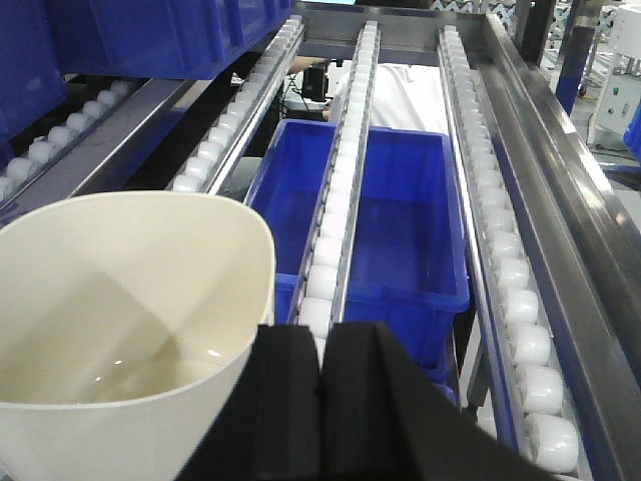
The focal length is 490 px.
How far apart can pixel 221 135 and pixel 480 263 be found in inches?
12.20

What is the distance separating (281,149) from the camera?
1.03 m

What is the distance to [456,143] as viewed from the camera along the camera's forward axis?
58.1 cm

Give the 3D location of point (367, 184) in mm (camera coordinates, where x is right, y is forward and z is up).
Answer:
(103, 1083, 86)

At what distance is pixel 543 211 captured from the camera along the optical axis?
0.47 meters

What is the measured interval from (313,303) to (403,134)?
71.8 centimetres

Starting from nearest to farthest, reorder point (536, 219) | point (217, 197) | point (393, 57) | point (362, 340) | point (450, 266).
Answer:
point (362, 340)
point (217, 197)
point (536, 219)
point (450, 266)
point (393, 57)

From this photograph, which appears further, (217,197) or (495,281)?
(495,281)

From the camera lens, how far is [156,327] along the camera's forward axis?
1.032ft

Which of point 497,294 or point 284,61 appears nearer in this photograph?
point 497,294

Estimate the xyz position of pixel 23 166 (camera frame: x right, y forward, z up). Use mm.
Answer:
(-283, 478, 55)

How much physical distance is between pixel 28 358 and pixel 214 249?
0.11 m

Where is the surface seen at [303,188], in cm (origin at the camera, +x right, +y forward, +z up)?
(-3.5, 107.8, 7.7)

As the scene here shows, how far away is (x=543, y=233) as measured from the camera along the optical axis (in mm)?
444

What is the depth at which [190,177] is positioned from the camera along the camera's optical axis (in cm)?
48.2

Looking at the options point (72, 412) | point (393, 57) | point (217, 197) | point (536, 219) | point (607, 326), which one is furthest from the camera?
point (393, 57)

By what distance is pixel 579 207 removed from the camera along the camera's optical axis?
454mm

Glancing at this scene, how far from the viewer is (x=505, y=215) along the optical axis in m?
0.47

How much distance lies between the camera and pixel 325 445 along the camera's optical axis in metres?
0.08

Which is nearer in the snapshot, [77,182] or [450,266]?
[77,182]

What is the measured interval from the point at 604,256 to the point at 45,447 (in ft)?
1.29

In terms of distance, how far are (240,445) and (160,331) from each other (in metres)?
0.26

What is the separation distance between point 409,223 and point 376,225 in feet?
0.23
